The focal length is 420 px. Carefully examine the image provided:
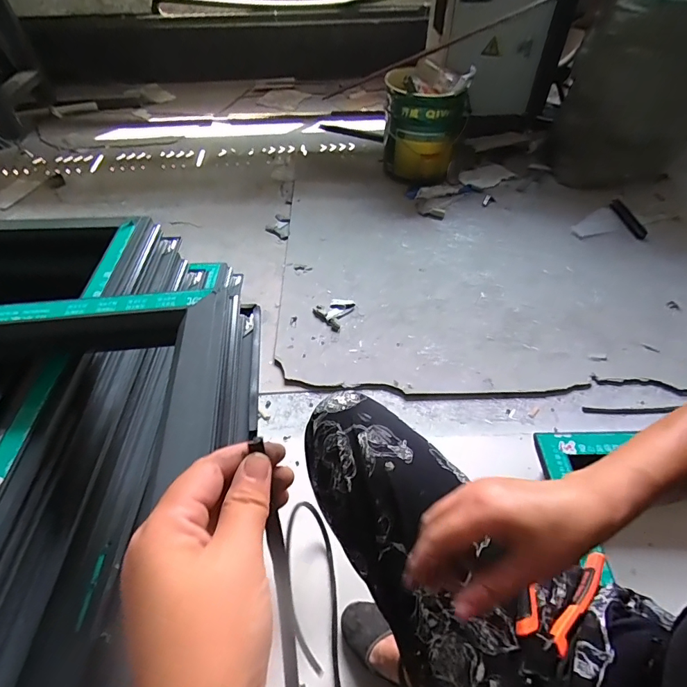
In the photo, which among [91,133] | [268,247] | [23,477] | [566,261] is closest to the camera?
[23,477]

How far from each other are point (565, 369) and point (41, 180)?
210.1 centimetres

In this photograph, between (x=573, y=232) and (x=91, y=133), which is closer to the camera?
(x=573, y=232)

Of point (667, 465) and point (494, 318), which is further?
point (494, 318)

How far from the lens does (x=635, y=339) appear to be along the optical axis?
3.726ft

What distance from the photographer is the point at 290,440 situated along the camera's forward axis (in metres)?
0.980

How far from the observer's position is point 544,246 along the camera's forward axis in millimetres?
1395

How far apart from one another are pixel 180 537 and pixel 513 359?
105.4cm

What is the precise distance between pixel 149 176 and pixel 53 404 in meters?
1.685

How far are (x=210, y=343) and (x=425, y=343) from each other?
833 millimetres

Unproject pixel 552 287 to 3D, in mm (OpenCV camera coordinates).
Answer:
(630, -168, 1274)

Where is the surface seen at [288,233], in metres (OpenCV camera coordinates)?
(-0.194, -0.387, 1.487)

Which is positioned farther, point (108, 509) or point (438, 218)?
point (438, 218)

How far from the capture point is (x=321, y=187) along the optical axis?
5.547ft

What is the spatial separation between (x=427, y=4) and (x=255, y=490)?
2012mm

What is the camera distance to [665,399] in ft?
3.309

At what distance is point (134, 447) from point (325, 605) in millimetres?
461

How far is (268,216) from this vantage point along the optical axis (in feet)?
5.167

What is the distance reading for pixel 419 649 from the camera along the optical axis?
42.3 centimetres

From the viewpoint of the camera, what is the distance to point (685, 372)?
41.74 inches

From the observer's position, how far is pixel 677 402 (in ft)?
3.298

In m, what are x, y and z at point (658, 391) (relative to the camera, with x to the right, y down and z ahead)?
(0.761, 0.116, 1.021)

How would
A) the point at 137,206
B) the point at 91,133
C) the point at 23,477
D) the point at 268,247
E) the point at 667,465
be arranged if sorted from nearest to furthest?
the point at 667,465 → the point at 23,477 → the point at 268,247 → the point at 137,206 → the point at 91,133
